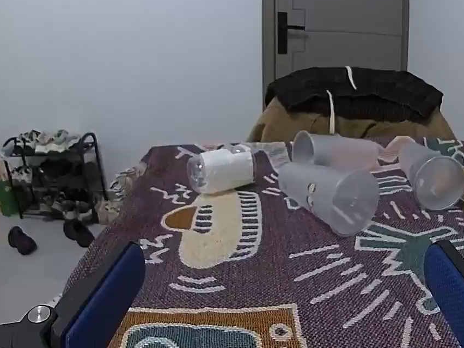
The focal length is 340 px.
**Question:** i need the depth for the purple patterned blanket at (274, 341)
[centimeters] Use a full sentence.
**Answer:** Looking through the camera, the purple patterned blanket is about 25.7 cm away.

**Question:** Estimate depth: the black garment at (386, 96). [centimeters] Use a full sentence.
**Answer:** The black garment at (386, 96) lies at roughly 89.1 cm from the camera.

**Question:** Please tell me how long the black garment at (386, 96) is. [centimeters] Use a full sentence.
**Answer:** Along its longest axis, the black garment at (386, 96) measures 48.2 cm.

